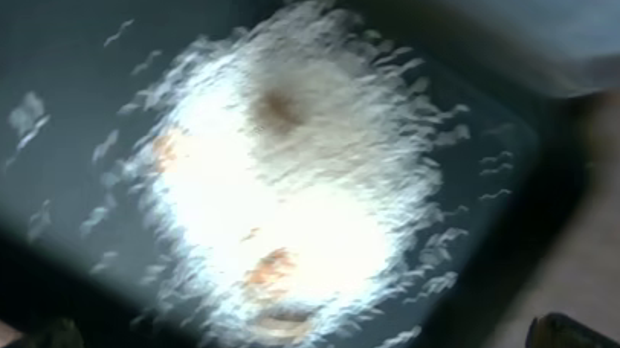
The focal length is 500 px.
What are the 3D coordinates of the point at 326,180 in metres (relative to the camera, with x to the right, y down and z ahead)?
(0.007, 0.003, 0.221)

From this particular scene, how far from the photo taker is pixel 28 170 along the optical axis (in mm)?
218

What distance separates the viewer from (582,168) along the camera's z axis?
0.229 meters

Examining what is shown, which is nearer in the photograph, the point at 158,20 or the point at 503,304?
the point at 158,20

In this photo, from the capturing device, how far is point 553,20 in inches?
8.42

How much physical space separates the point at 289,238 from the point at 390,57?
92 millimetres

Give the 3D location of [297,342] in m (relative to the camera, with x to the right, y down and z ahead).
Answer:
(-0.006, 0.079, 0.234)

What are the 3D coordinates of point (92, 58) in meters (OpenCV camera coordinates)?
(-0.094, -0.050, 0.212)

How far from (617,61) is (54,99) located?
25.1 cm

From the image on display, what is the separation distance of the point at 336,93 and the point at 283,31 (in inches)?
1.40

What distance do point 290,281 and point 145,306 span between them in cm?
6.8

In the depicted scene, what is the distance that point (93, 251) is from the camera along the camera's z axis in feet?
0.734

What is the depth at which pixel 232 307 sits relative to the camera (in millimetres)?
229

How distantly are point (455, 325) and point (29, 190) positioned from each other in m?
0.206

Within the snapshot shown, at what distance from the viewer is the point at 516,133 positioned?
0.225 meters

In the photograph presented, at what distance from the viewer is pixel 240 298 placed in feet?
0.748

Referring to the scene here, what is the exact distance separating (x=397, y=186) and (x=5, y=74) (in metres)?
0.180

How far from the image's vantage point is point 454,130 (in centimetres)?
22.4

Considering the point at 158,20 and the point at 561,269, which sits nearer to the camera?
the point at 158,20

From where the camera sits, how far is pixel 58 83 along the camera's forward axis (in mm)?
213
